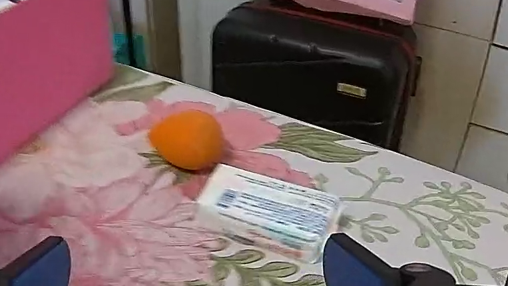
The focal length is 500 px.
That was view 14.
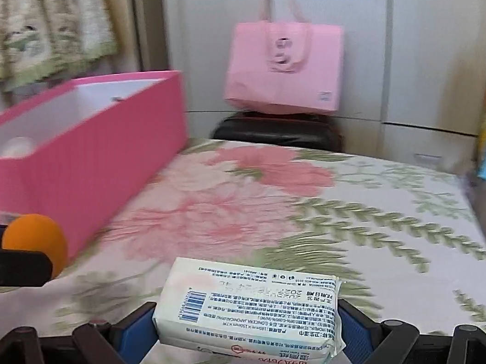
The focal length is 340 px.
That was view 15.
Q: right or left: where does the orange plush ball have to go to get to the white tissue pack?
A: right
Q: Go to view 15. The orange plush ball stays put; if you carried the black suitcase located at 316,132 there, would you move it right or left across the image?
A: left
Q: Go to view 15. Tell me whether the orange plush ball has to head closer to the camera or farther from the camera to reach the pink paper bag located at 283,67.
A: farther
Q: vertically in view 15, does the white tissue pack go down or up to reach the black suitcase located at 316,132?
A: up
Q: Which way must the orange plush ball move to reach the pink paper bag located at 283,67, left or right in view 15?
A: right
